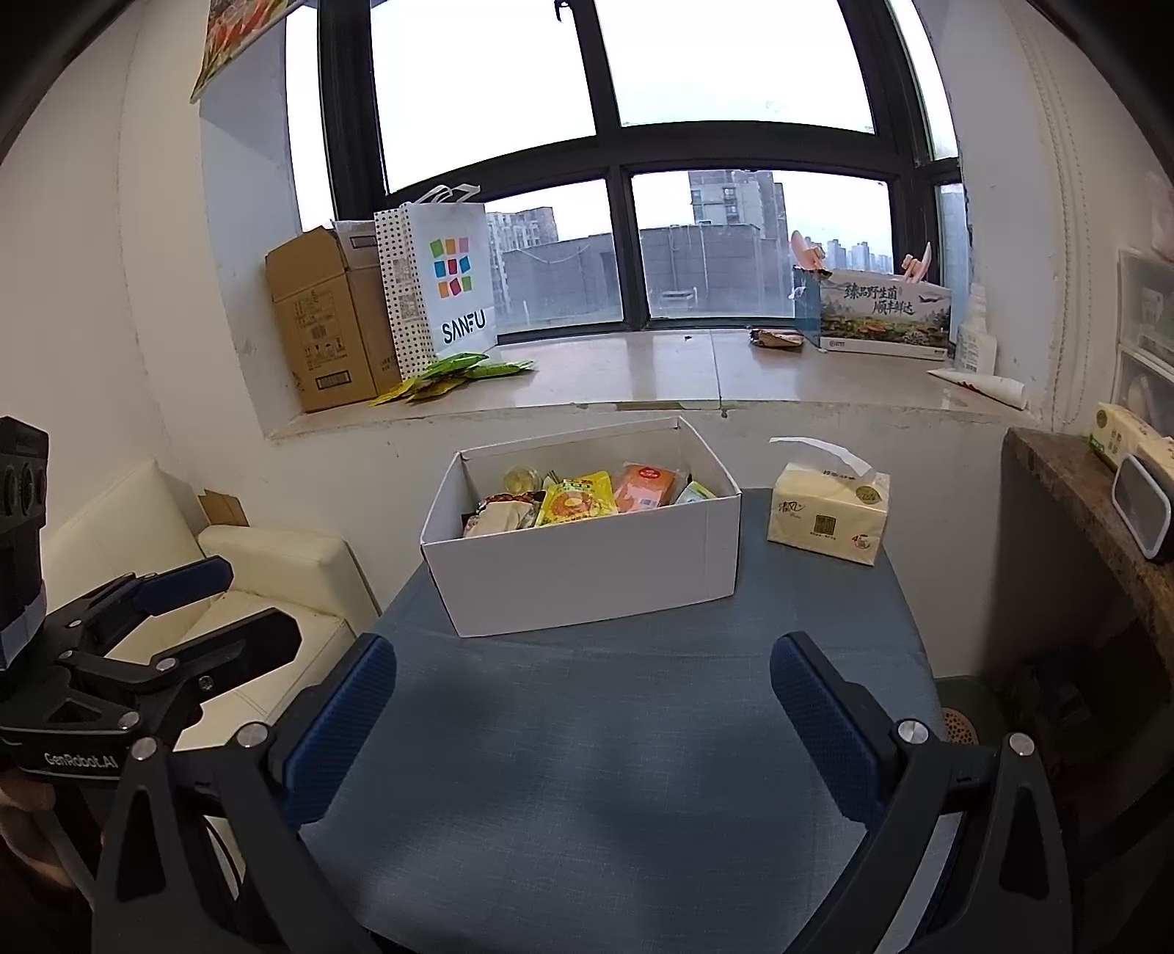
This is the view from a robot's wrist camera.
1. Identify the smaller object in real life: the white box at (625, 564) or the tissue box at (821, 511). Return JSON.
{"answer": "tissue box"}
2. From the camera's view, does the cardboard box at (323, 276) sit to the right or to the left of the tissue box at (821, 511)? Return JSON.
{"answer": "left"}
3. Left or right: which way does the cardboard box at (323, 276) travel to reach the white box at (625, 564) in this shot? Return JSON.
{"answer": "right"}
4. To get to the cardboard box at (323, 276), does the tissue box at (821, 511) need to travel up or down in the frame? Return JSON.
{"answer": "up"}
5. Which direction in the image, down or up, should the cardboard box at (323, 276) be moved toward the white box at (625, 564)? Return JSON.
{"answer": "down"}
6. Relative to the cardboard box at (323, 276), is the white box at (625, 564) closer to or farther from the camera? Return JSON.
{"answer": "closer"}
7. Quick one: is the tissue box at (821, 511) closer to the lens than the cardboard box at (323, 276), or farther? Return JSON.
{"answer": "closer"}
